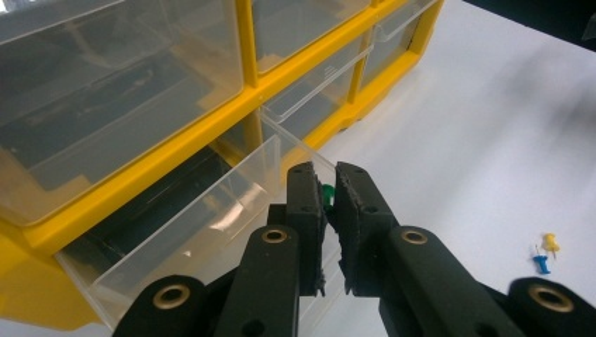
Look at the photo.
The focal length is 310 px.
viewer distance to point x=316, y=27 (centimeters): 18.5
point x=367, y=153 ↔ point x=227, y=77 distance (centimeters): 18.4
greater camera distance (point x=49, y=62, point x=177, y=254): point x=177, y=254
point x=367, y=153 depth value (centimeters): 30.0
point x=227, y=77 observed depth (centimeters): 15.0
